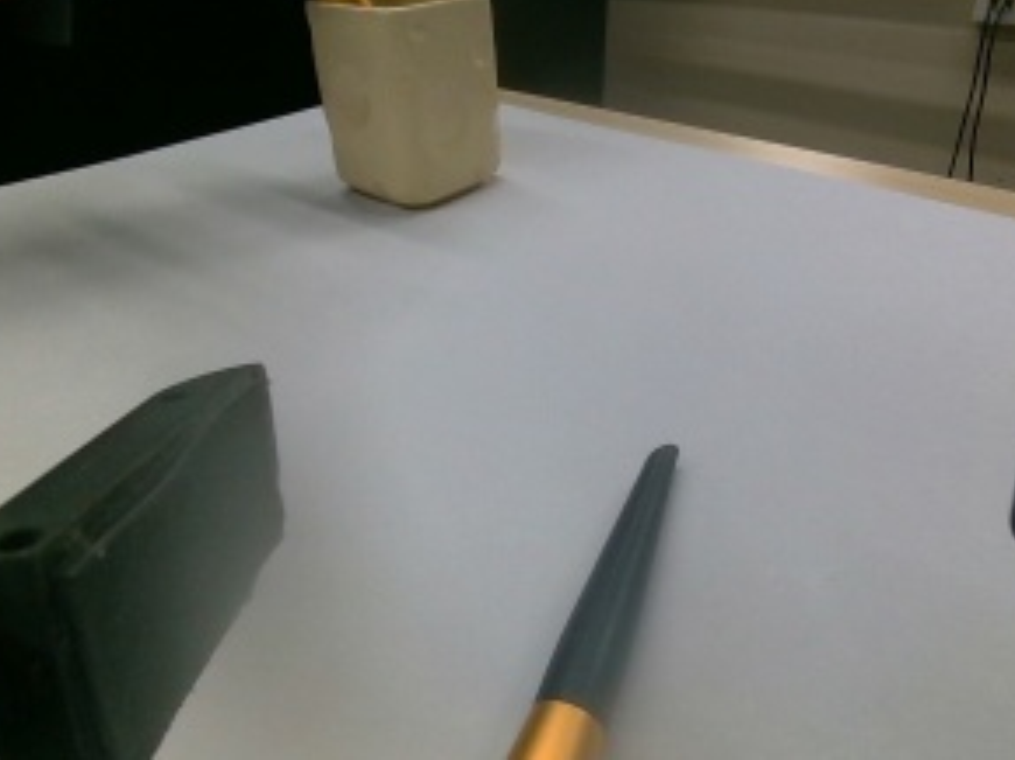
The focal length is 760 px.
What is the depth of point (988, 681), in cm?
17.6
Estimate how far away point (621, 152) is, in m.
0.510
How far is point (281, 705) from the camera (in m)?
0.177
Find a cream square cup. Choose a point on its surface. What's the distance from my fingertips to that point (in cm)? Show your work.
Where the fingertips would meet: at (635, 383), depth ≈ 11.2 cm
Cream square cup: at (404, 50), depth ≈ 38.6 cm
Forward = object depth − fingertip depth = 38.6 − 11.2 = 27.4 cm
Right of the fingertips ≈ -9.6 cm
Down from the fingertips ≈ -15.3 cm
Straight-line distance = √(forward² + right² + down²) = √(27.4² + (-9.6)² + (-15.3)²) = 32.8 cm
